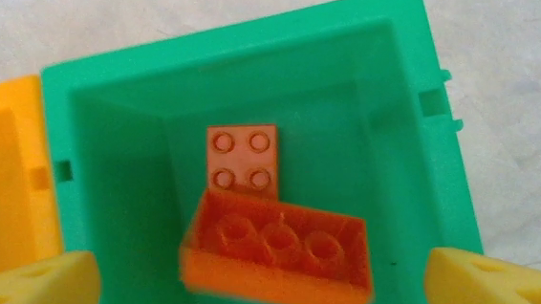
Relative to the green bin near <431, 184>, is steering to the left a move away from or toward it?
Away from.
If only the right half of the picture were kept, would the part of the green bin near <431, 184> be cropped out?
No.
